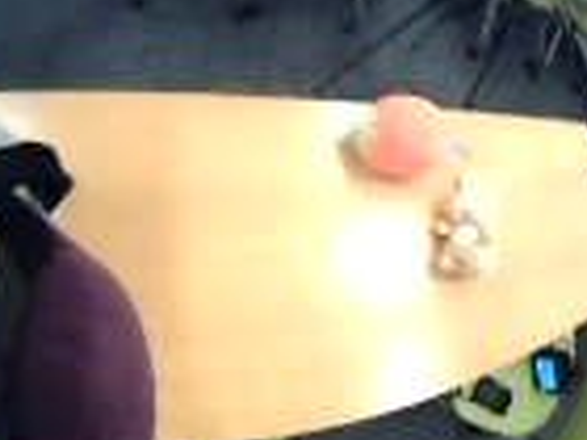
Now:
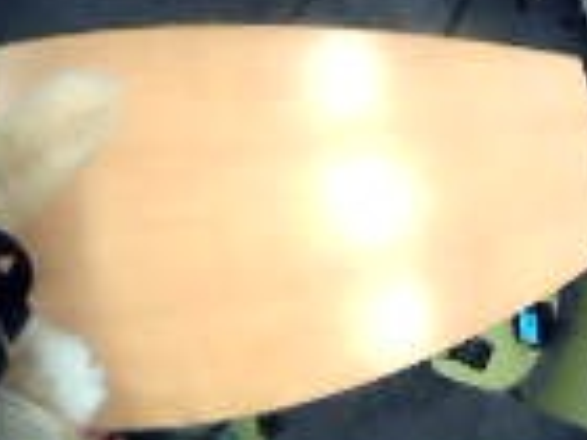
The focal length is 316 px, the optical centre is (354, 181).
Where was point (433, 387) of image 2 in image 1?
[455, 431]
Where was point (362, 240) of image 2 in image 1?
[410, 280]
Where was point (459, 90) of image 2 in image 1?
[483, 157]
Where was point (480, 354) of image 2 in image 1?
[500, 398]
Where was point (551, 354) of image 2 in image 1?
[569, 397]
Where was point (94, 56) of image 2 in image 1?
[193, 114]
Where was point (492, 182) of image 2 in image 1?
[513, 234]
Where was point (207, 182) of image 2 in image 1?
[289, 226]
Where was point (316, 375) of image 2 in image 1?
[369, 394]
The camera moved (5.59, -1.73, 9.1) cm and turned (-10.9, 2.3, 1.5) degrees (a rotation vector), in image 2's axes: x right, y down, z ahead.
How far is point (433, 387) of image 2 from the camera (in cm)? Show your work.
Same point in image 1: (455, 431)
Lens distortion: too large to triangulate
Estimated depth ~ 130.8 cm
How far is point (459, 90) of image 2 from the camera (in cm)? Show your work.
Same point in image 1: (483, 157)
Lens distortion: too large to triangulate
Estimated depth ~ 47.1 cm
